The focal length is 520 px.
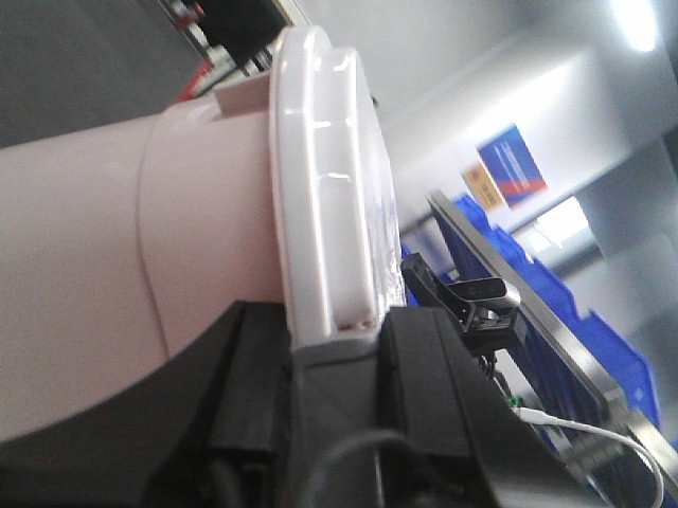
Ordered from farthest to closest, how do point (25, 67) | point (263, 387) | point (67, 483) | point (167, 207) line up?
point (25, 67), point (167, 207), point (263, 387), point (67, 483)

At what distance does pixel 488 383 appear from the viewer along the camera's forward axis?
90mm

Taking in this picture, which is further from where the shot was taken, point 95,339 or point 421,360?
point 95,339

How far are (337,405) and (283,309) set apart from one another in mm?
23

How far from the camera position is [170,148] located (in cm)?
13.7

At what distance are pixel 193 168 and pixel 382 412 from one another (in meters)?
0.076

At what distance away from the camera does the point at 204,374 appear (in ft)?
0.277

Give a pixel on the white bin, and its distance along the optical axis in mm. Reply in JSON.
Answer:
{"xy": [94, 243], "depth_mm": 133}

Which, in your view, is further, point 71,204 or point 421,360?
point 71,204

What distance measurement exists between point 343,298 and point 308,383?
0.020 meters

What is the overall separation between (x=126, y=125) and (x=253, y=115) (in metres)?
0.056

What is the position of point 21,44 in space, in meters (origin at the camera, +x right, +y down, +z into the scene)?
(-0.319, -0.194, 0.550)

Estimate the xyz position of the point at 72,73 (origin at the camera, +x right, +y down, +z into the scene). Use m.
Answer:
(-0.306, -0.190, 0.636)

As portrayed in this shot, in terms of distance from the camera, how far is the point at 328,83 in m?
0.123

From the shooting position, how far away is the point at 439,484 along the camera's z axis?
0.072m

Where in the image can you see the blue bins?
(619, 360)

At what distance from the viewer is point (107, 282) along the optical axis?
13.3 cm

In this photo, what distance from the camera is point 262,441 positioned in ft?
0.250

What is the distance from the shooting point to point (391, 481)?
0.264 feet
